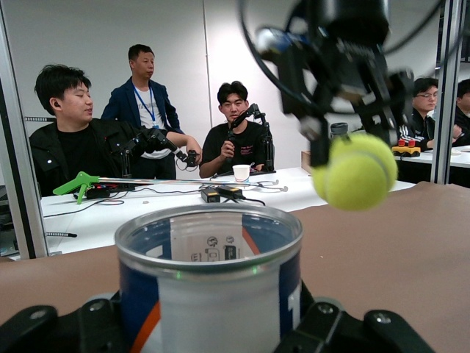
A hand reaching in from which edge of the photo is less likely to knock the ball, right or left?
left
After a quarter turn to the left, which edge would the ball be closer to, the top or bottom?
top
